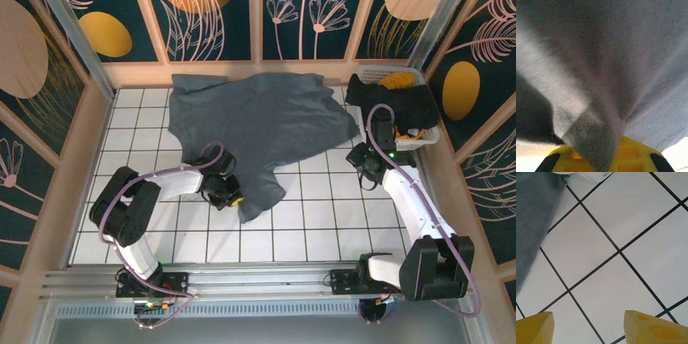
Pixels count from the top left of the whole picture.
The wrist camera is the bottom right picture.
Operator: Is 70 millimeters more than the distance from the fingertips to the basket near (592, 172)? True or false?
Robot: False.
